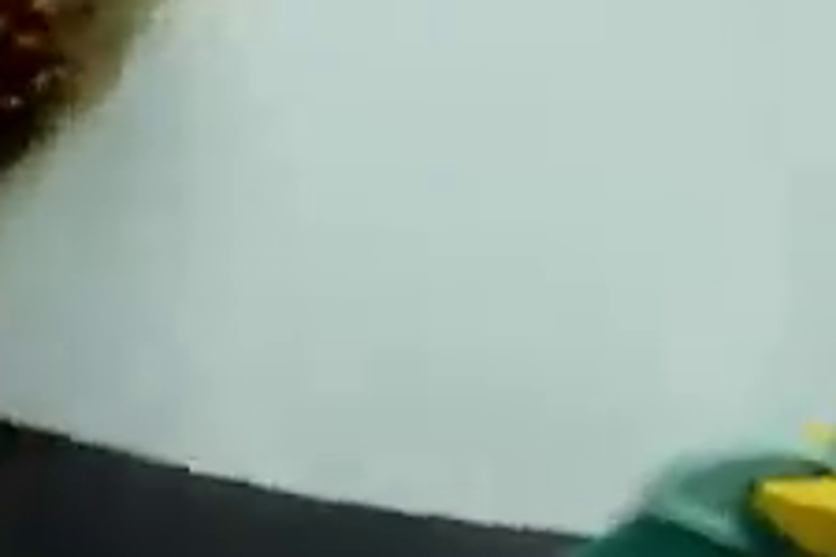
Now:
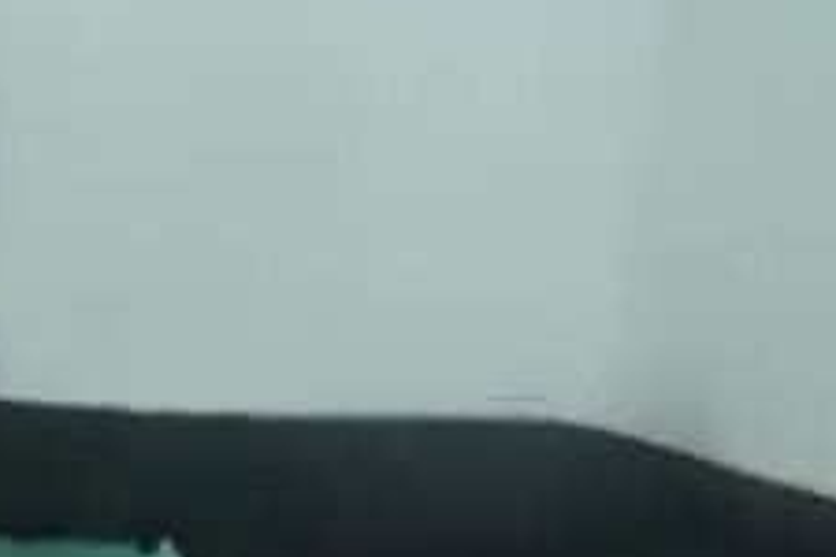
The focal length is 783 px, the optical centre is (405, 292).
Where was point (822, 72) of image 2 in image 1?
out of view
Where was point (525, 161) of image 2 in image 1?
[727, 308]
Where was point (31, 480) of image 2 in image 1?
out of view
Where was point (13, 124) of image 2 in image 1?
[273, 188]
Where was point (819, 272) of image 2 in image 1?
out of view
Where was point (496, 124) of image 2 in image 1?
[712, 269]
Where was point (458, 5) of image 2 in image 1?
[706, 145]
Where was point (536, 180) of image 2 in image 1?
[731, 327]
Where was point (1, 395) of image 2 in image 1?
[197, 468]
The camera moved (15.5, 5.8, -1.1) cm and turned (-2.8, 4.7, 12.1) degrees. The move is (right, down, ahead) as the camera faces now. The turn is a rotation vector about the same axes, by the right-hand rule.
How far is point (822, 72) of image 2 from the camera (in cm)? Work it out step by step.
In image 1: out of view, so can't triangulate
Depth by eye ≈ 75.9 cm
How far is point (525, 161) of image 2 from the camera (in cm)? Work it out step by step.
In image 1: (727, 308)
Lens distortion: too large to triangulate
Depth by eye ≈ 89.1 cm
